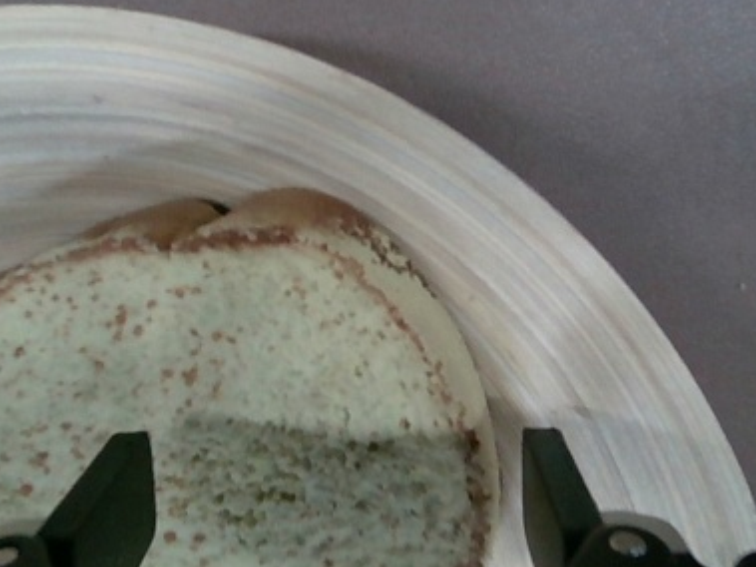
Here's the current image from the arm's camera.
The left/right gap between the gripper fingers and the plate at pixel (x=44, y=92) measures 5.6 centimetres to the left.
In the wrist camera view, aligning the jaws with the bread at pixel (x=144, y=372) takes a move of 3.8 centimetres to the left and 2.1 centimetres up.
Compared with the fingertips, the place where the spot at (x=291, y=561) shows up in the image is lower.
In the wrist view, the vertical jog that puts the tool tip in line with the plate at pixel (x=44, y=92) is 7.7 centimetres up.
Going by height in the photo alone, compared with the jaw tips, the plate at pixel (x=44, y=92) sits higher.
